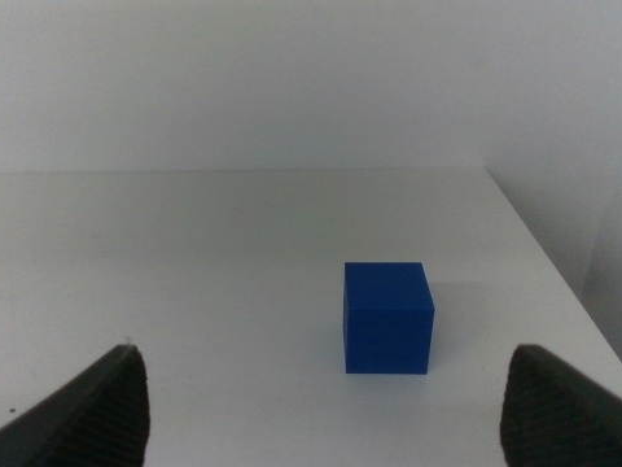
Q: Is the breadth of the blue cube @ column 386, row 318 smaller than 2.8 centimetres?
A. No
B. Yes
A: A
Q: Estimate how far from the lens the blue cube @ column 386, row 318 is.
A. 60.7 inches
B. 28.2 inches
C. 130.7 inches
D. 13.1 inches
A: D
